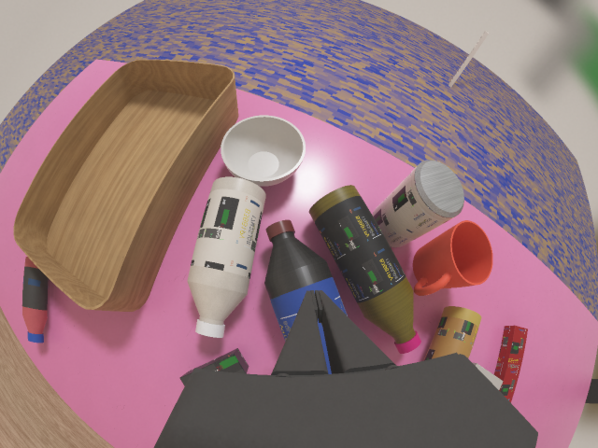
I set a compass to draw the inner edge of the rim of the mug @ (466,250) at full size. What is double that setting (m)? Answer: 0.073
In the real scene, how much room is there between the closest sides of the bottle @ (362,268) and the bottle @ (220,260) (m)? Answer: 0.053
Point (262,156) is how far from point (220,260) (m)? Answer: 0.177
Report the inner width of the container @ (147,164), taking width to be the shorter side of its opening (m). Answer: 0.245
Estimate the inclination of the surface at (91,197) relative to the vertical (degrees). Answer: 90
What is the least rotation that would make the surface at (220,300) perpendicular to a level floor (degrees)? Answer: 51
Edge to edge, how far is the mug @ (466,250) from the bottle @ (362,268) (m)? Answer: 0.006
